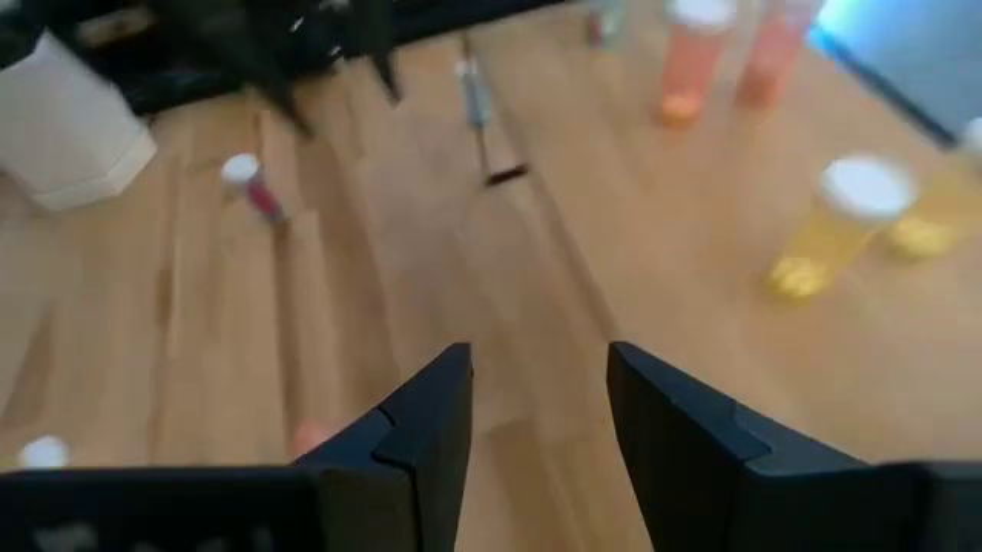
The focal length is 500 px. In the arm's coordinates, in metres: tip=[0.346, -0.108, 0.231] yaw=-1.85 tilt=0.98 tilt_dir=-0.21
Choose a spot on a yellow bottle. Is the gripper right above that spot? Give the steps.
Yellow bottle: at (942, 216)
Where the gripper would land: (554, 532)
Offset right in the image ≈ 0.165 m
Offset up in the image ≈ 0.090 m
Image right, in the arm's axes = (cos(yaw), sin(yaw)) = (cos(-1.85), sin(-1.85)) = (-0.276, -0.961)
Image up, in the arm's axes = (-sin(yaw), cos(yaw)) = (0.961, -0.276)
Move = offset right × image right + offset up × image up = 0.165 × (-0.276, -0.961) + 0.090 × (0.961, -0.276) = (0.041, -0.183) m
New position = tip + move = (0.346, -0.108) + (0.041, -0.183) = (0.387, -0.291) m
Distance to move = √(0.041² + (-0.183)²) = 0.188 m
Lined up (within 0.02 m)? 0.188 ≥ 0.02, so no
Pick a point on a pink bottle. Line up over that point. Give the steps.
Pink bottle: at (758, 71)
Where the gripper would land: (554, 532)
Offset right in the image ≈ 0.122 m
Offset up in the image ≈ 0.197 m
Image right, in the arm's axes = (cos(yaw), sin(yaw)) = (cos(-1.85), sin(-1.85)) = (-0.276, -0.961)
Image up, in the arm's axes = (-sin(yaw), cos(yaw)) = (0.961, -0.276)
Move = offset right × image right + offset up × image up = 0.122 × (-0.276, -0.961) + 0.197 × (0.961, -0.276) = (0.156, -0.172) m
New position = tip + move = (0.346, -0.108) + (0.156, -0.172) = (0.502, -0.280) m
Distance to move = √(0.156² + (-0.172)²) = 0.232 m
Lined up before the move (within 0.02 m)? 0.232 ≥ 0.02, so no
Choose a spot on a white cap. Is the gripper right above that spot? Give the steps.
White cap: at (867, 186)
Where the gripper would land: (554, 532)
Offset right in the image ≈ 0.110 m
Offset up in the image ≈ 0.073 m
Image right, in the arm's axes = (cos(yaw), sin(yaw)) = (cos(-1.85), sin(-1.85)) = (-0.276, -0.961)
Image up, in the arm's axes = (-sin(yaw), cos(yaw)) = (0.961, -0.276)
Move = offset right × image right + offset up × image up = 0.110 × (-0.276, -0.961) + 0.073 × (0.961, -0.276) = (0.040, -0.126) m
New position = tip + move = (0.346, -0.108) + (0.040, -0.126) = (0.386, -0.234) m
Distance to move = √(0.040² + (-0.126)²) = 0.132 m
Lined up (within 0.02 m)? 0.132 ≥ 0.02, so no
